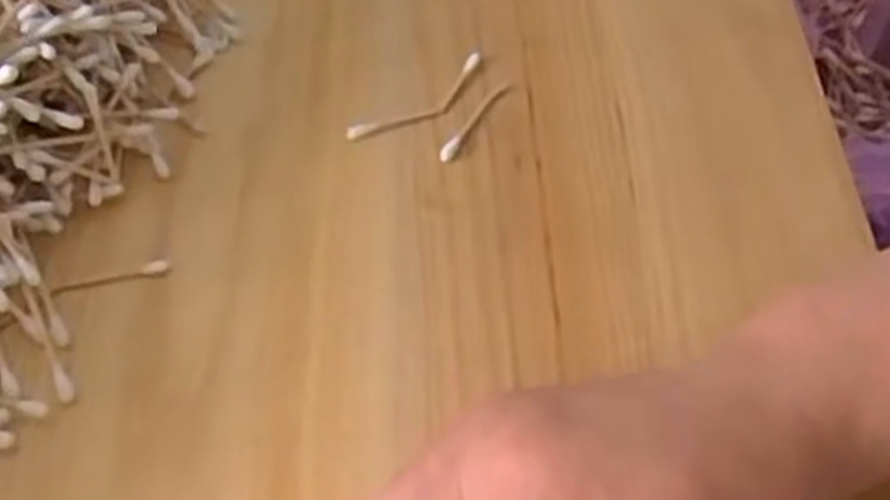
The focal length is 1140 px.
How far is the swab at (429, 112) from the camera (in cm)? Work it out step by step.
Opposite edges: (346, 139), (484, 57)
True size ≈ 6.5 cm
Apparent size = √((484 − 346)² + (139 − 57)²) = 161 px
Distance = focal length × true size / apparent size = 1140 × 6.5 / 161 = 46.0 cm
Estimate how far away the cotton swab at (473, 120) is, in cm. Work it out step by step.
Opposite edges: (505, 84), (440, 163)
True size ≈ 4.1 cm
Apparent size = √((505 − 440)² + (163 − 84)²) = 102 px
Distance = focal length × true size / apparent size = 1140 × 4.1 / 102 = 45.8 cm
